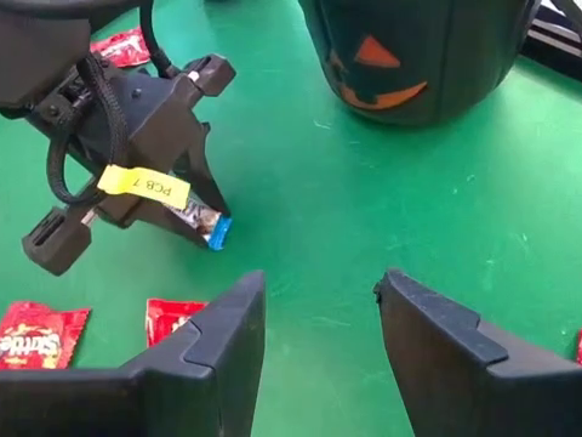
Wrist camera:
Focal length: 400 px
Q1. left/right + up/down from the gripper's centerline to the glossy red candy packet at (38,331)
[centimeters]
A1. left: 21 centimetres and down: 13 centimetres

Q2. I need the approach-axis distance from the fingertips to the glossy red candy packet at (38,331). [centimeters]
A2. about 16 centimetres

